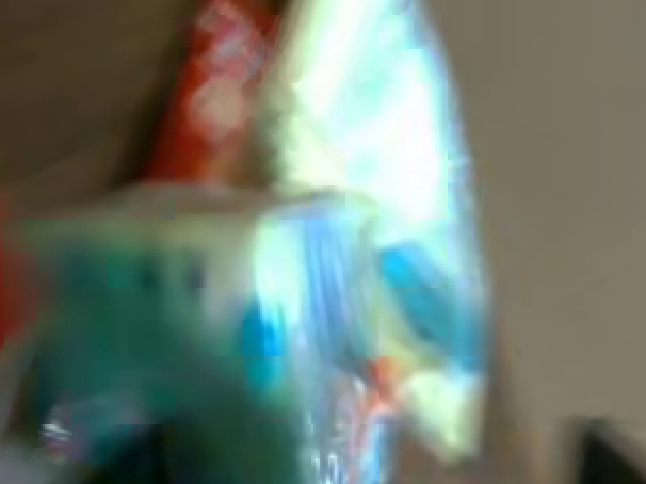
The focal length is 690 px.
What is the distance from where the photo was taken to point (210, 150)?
208 mm

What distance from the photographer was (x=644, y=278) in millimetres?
390

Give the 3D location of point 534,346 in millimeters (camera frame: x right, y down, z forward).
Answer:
(138, 68, 446)

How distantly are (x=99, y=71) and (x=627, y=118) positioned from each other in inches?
10.95

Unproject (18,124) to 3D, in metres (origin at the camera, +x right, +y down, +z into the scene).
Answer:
(-0.069, -0.027, 0.160)

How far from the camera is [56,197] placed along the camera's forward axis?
6.56 inches

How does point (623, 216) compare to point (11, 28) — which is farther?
point (623, 216)

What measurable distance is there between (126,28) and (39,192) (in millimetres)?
57

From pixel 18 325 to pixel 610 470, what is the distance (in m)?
0.108

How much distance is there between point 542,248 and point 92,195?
0.301 meters

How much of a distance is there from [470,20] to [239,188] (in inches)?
8.03

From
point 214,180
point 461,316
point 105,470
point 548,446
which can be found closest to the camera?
point 105,470

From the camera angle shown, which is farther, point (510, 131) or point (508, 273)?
point (508, 273)

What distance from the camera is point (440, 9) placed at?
1.194ft

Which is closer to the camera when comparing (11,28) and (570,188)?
(11,28)

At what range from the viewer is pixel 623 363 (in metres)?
0.422

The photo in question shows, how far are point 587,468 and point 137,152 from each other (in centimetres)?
14.2

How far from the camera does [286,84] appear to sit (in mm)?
231

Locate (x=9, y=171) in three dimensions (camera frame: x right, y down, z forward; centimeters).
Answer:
(-6.9, -1.6, 15.7)

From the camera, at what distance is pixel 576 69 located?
35.0cm

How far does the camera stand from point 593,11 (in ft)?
1.092

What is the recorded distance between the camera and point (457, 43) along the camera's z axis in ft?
1.210

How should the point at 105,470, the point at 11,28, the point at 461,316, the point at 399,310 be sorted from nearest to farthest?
the point at 105,470
the point at 11,28
the point at 399,310
the point at 461,316
